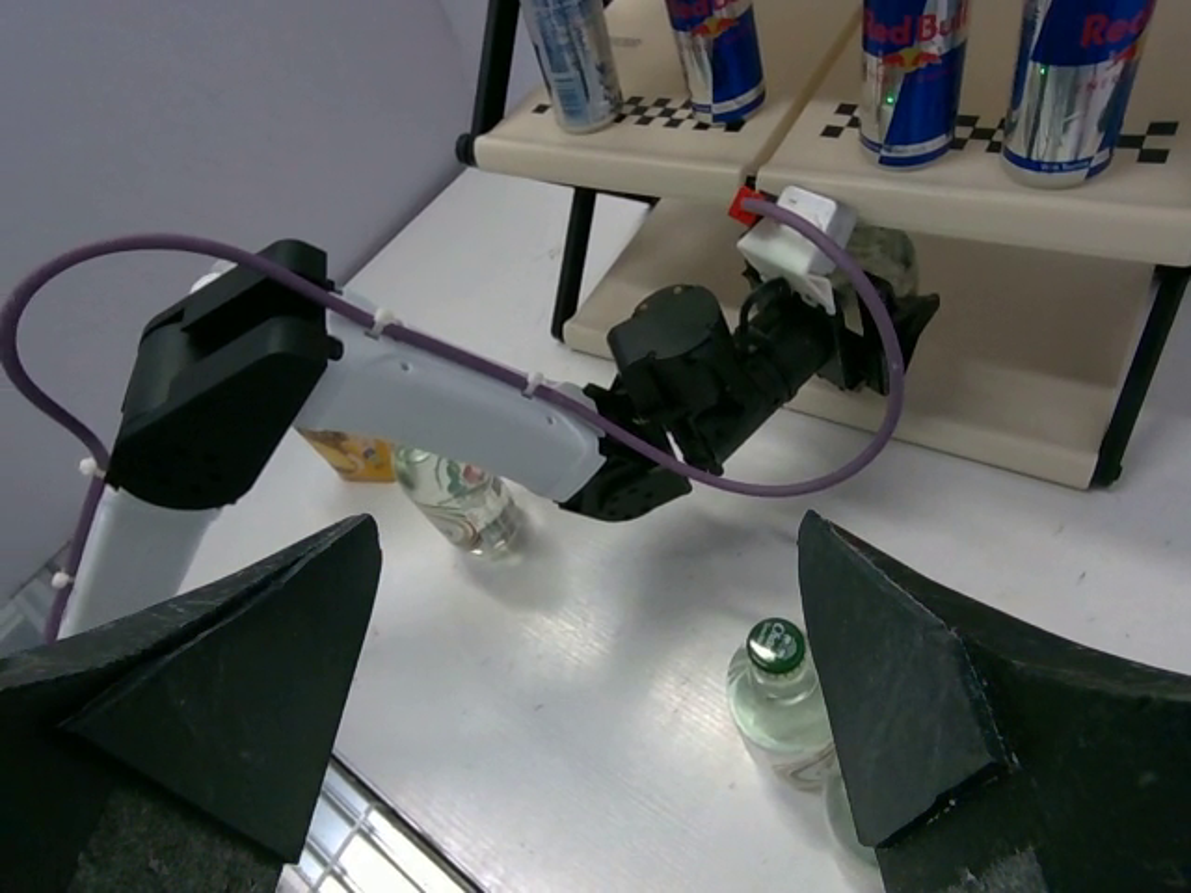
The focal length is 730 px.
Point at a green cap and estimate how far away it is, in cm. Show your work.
Position in the image: (775, 646)
Edge pixels: (776, 618), (776, 674)
Size in the image = 674 - 618 = 56 px
True size ≈ 2.5 cm
Depth = focal length · true size / size in the image = 730 · 2.5 / 56 = 32.6 cm
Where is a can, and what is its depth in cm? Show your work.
Position in the image: (1082, 47)
Edge pixels: (1014, 80), (1128, 99)
Size in the image = √((1128 - 1014)² + (99 - 80)²) = 116 px
True size ≈ 5.2 cm
Depth = focal length · true size / size in the image = 730 · 5.2 / 116 = 32.7 cm
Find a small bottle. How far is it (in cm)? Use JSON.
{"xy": [469, 503], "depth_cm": 55.4}
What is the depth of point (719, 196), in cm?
47.0
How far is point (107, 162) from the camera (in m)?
0.678
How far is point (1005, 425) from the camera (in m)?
0.531
